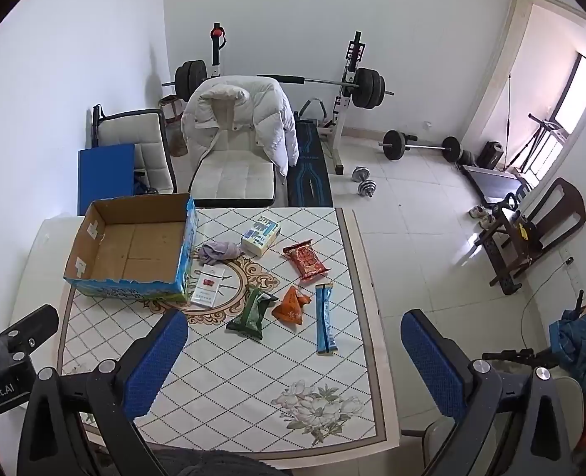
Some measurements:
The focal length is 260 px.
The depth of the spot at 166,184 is 44.7in.
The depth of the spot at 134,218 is 25.3in.
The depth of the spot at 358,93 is 63.0in.
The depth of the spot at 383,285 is 56.0in.
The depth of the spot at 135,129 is 36.4in.
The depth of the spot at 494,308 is 53.6in.
